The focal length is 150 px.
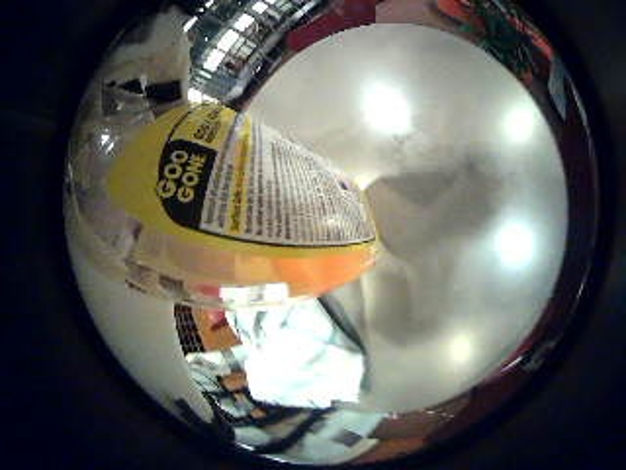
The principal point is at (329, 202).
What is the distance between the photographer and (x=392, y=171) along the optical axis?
0.487ft

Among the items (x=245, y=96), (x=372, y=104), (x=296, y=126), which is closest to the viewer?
(x=372, y=104)

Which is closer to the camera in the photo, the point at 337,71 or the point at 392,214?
the point at 392,214

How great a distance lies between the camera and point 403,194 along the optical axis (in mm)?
138

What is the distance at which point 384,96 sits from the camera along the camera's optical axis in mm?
164

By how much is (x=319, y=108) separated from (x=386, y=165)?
167mm

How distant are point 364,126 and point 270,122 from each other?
283 millimetres

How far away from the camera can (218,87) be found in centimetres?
269.0

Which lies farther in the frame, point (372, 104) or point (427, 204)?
point (372, 104)

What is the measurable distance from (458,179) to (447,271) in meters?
0.085

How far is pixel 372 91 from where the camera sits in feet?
0.576

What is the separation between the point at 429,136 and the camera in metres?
0.128

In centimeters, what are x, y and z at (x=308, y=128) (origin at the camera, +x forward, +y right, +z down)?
(24.2, -4.3, -12.1)

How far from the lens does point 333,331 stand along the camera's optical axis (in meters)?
0.129

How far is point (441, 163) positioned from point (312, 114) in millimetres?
222

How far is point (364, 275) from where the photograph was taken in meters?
0.148

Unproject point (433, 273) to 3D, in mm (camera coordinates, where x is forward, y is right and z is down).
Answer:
(109, 94, 70)

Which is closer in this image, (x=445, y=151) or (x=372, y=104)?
(x=445, y=151)

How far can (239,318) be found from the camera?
154mm

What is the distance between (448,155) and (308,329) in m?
0.226

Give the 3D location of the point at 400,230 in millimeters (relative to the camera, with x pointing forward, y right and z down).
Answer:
(135, 67, 32)

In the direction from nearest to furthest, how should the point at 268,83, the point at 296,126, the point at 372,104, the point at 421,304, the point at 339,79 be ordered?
the point at 421,304 < the point at 372,104 < the point at 339,79 < the point at 296,126 < the point at 268,83

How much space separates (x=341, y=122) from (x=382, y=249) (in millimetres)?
177
